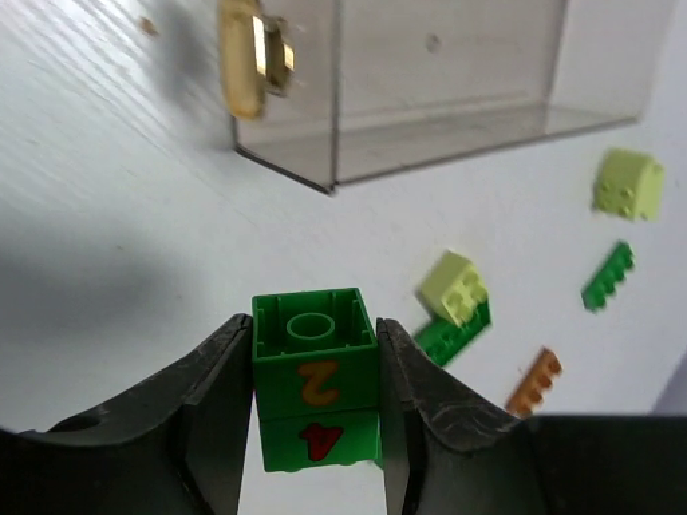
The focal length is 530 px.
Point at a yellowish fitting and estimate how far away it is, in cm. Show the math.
Position in the image: (252, 52)
Edge pixels: (218, 55), (292, 52)
Span in the image = √((292 − 218)² + (55 − 52)²) = 74 px
Actual span ≈ 2.4 cm
Depth = focal length × actual span ÷ span in the image = 530 × 2.4 ÷ 74 = 17.2 cm
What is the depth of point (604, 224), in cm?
45.0
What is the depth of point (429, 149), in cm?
28.3
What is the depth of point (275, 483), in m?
0.30
